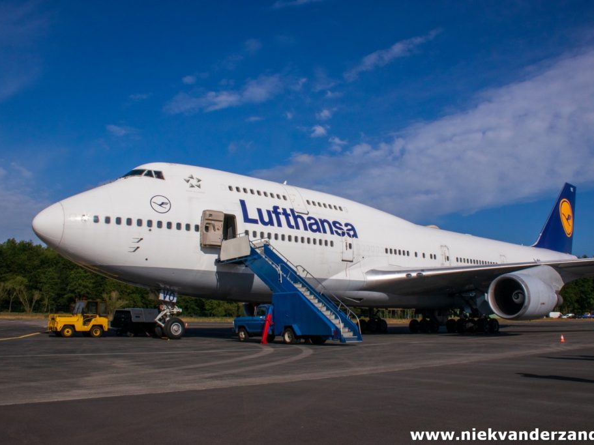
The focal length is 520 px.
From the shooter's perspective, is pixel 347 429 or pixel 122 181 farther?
pixel 122 181

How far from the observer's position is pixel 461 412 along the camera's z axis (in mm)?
5519

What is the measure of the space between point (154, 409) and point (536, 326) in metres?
37.4

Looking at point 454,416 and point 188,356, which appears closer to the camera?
point 454,416

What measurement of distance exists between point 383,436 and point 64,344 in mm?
12304

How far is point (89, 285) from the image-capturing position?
71573 millimetres

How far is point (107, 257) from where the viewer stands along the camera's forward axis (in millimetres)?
15054

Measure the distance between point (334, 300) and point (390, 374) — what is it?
12.5m

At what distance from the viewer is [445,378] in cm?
816

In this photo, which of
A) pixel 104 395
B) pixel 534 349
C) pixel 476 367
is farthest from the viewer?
pixel 534 349

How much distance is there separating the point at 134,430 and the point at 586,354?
12.1m

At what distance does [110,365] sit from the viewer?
9.67m

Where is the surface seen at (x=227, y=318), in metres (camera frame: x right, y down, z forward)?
(-6.61, 9.23, 49.83)

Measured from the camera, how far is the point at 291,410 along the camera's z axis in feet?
18.5

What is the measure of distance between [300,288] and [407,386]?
9319 mm

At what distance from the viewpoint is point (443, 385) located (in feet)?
24.4

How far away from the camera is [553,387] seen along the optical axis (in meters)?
7.21

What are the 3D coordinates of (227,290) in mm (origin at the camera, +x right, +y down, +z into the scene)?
(-2348, 2307, 17548)

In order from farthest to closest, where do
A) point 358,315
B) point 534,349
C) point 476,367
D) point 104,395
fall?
point 358,315 > point 534,349 > point 476,367 > point 104,395

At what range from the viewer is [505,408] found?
573 centimetres

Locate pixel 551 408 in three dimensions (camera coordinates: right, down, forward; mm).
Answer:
(2795, 2050, 5703)

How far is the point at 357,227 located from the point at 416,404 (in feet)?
52.7
